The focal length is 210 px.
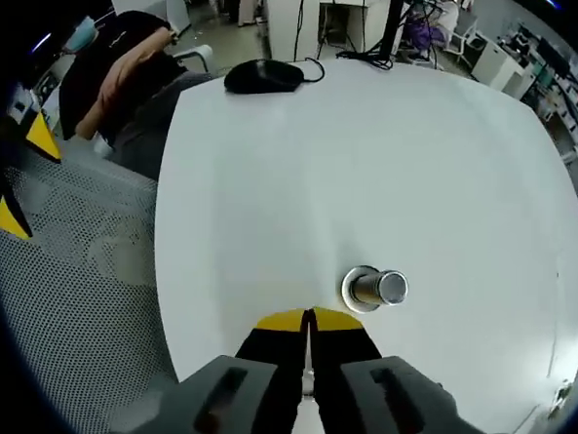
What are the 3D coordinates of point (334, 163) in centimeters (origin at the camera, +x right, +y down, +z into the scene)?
(4.7, -5.5, 20.2)

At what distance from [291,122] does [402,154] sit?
0.134 metres

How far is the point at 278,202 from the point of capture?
7.51 inches

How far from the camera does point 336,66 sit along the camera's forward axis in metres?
0.270

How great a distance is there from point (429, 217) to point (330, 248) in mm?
111

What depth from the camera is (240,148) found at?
21.6cm

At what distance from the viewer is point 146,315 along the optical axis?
0.561 ft

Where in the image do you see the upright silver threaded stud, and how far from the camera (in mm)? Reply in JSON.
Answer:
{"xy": [374, 288], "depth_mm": 100}

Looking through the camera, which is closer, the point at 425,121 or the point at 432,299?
the point at 432,299

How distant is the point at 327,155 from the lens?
206 mm

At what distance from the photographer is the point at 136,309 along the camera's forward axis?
164 mm

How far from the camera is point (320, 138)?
0.214 meters

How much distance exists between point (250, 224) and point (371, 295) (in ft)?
0.397

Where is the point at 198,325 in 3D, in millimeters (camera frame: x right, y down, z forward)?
(-84, 98, 156)

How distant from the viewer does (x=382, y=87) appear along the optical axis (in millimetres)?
248

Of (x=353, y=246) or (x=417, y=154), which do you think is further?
(x=417, y=154)

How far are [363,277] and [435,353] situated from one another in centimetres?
12.8

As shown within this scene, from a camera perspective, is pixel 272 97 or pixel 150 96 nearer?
pixel 272 97
